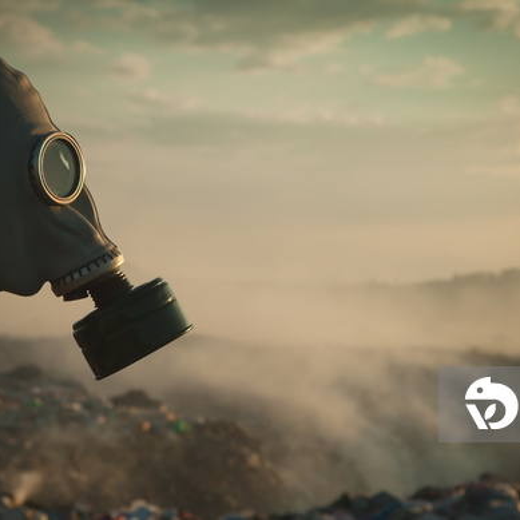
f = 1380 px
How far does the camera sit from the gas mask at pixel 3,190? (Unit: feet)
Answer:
4.3 feet.
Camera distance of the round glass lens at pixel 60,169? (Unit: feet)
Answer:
4.4 feet.
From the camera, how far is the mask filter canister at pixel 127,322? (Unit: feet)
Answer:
4.7 feet.
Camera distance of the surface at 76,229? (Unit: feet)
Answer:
4.5 feet.
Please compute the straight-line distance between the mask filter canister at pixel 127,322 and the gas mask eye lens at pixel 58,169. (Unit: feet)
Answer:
0.6 feet.
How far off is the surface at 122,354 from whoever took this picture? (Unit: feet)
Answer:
4.7 feet.
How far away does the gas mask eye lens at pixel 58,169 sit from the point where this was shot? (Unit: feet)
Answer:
4.4 feet.
